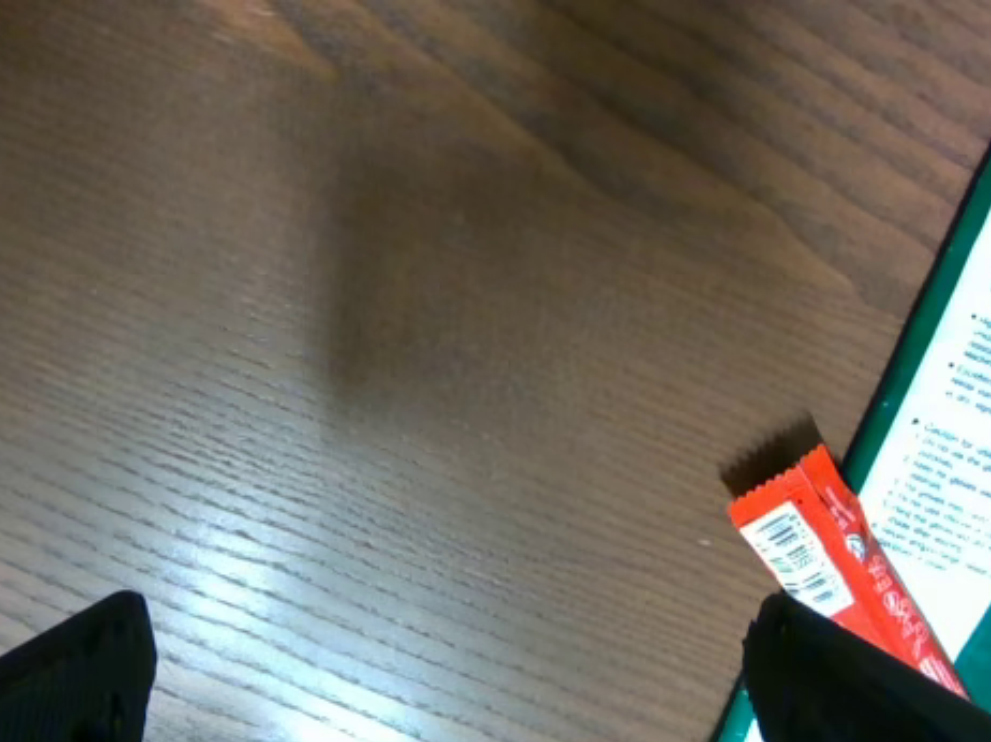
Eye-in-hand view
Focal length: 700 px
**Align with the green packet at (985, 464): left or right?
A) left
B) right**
B

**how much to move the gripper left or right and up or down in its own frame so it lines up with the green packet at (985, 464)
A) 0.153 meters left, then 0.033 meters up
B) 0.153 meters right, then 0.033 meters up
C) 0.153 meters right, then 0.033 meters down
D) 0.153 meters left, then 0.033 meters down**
C

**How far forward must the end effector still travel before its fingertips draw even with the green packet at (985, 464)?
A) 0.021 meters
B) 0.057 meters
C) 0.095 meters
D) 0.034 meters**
C

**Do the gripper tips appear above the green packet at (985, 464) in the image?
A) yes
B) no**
B

